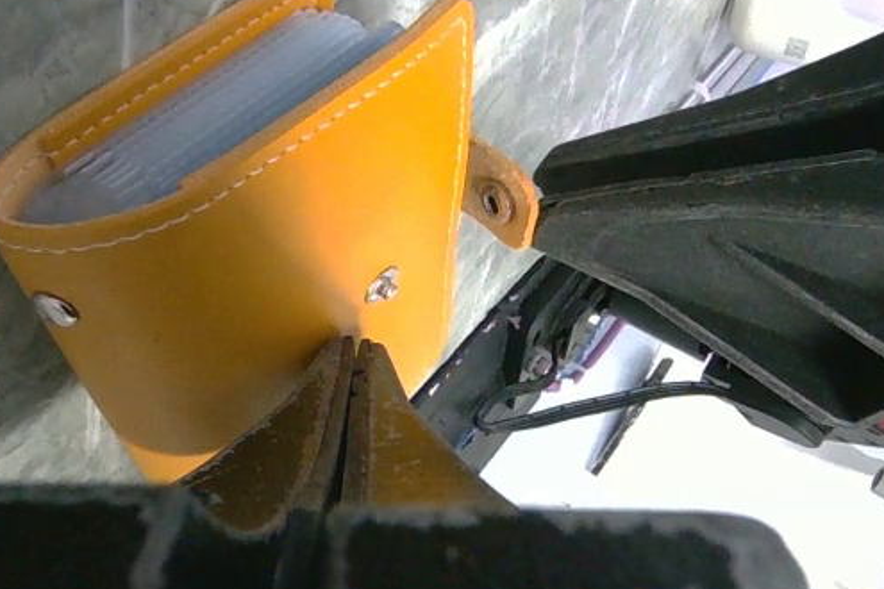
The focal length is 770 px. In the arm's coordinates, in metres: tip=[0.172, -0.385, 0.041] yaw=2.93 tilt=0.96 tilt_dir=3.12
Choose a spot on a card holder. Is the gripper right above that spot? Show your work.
Card holder: at (193, 290)
Where the gripper would land: (243, 289)
Offset right in the image ≈ -0.031 m
Offset up in the image ≈ 0.039 m
Image right, in the arm's axes = (cos(yaw), sin(yaw)) = (cos(2.93), sin(2.93)) = (-0.978, 0.210)
Image up, in the arm's axes = (-sin(yaw), cos(yaw)) = (-0.210, -0.978)
Move = offset right * image right + offset up * image up = -0.031 * (-0.978, 0.210) + 0.039 * (-0.210, -0.978) = (0.022, -0.045) m
Target = tip + move = (0.172, -0.385) + (0.022, -0.045) = (0.194, -0.430) m
Length of the move = sqrt(0.022^2 + (-0.045)^2) = 0.050 m
Lined up (within 0.02 m)? 0.050 >= 0.02, so no
